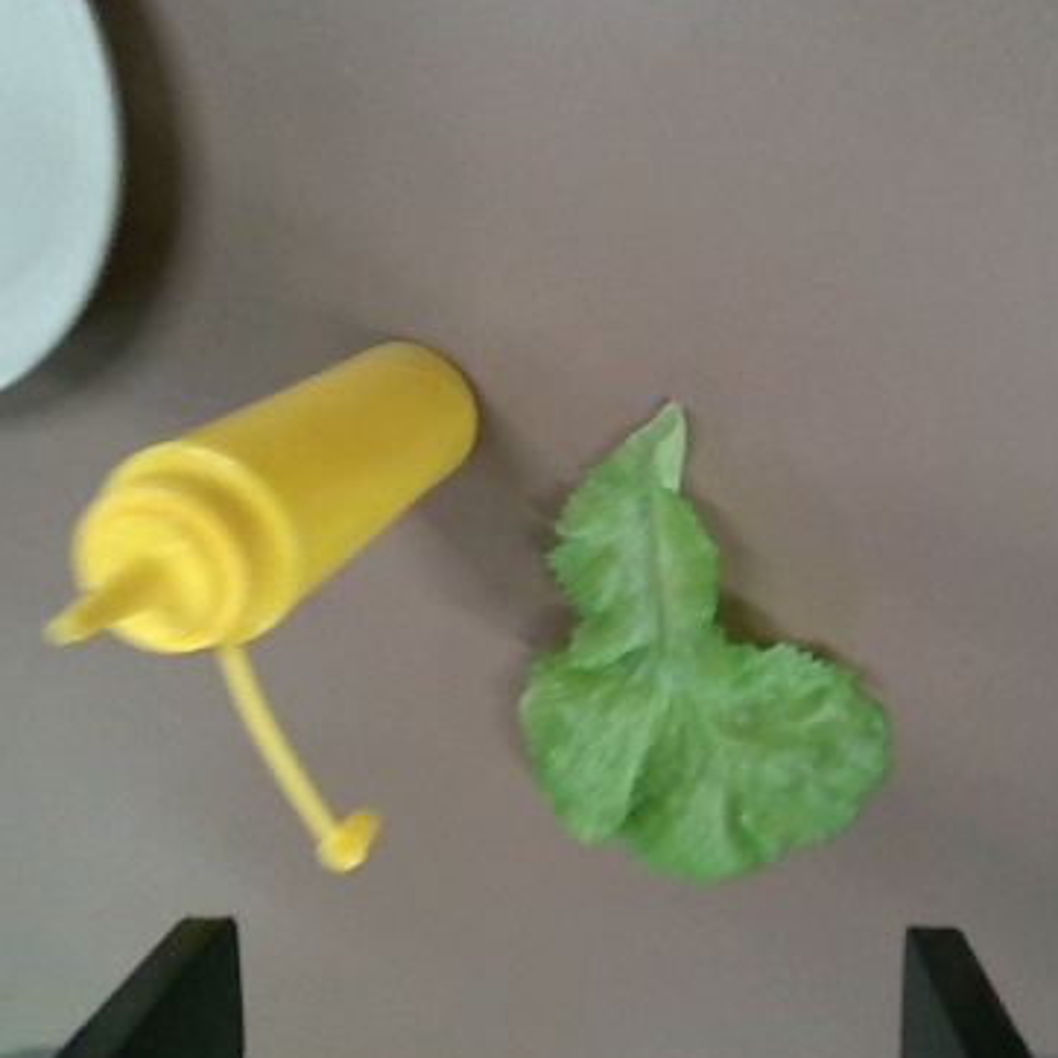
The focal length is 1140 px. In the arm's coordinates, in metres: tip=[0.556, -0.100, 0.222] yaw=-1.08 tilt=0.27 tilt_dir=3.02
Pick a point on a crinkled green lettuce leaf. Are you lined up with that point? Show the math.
Crinkled green lettuce leaf: at (691, 699)
Spot straight below the gripper: (722, 502)
Gap right in the image ≈ -0.008 m
Gap up in the image ≈ -0.064 m
Image right, in the arm's axes = (cos(yaw), sin(yaw)) = (cos(-1.08), sin(-1.08)) = (0.471, -0.882)
Image up, in the arm's axes = (-sin(yaw), cos(yaw)) = (0.882, 0.471)
Move = gap right · image right + gap up · image up = -0.008 · (0.471, -0.882) + (-0.064) · (0.882, 0.471) = (-0.060, -0.023) m
Target = tip + move = (0.556, -0.100) + (-0.060, -0.023) = (0.496, -0.123) m
Distance to move = √((-0.060)² + (-0.023)²) = 0.064 m
Lined up (within 0.02 m)? 0.064 ≥ 0.02, so no
